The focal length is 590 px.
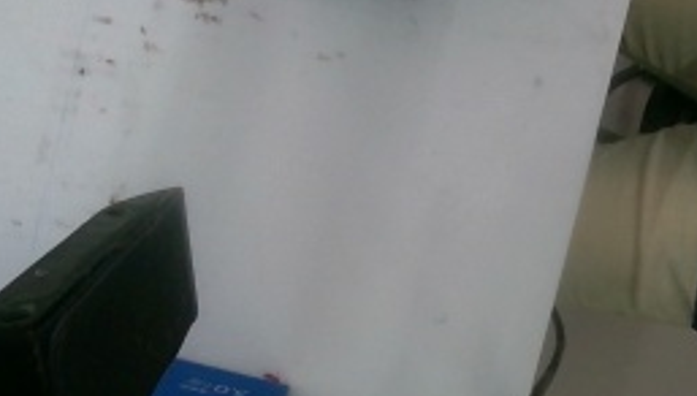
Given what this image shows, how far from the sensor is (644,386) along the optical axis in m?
1.003

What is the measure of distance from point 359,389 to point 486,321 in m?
0.082

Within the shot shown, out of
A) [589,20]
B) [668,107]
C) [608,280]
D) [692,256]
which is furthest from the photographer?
[668,107]

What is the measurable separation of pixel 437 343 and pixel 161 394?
14.8 cm

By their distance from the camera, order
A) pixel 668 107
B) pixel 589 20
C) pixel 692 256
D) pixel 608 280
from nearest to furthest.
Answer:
pixel 589 20, pixel 692 256, pixel 608 280, pixel 668 107

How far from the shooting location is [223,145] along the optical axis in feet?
1.106

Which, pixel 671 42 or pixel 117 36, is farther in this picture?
pixel 671 42

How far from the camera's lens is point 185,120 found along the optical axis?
33.8cm

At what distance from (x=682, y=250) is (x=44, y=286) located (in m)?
0.459

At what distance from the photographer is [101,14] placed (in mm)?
338

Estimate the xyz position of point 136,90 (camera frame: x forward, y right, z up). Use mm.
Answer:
(339, -119, 61)

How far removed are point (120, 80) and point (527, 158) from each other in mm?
235

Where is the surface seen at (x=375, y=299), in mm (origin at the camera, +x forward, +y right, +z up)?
(336, 16, -57)

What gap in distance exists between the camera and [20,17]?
0.341 metres

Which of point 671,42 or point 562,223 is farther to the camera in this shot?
point 671,42

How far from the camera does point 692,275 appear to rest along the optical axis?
1.407 feet

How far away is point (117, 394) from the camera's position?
0.078m

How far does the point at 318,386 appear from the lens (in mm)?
340

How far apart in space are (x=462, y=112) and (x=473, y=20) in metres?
0.053

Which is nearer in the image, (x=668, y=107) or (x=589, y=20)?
(x=589, y=20)

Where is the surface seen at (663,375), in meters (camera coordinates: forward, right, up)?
(1.000, 0.549, -0.310)

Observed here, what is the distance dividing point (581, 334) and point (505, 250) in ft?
2.528

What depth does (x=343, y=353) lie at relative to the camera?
338 millimetres
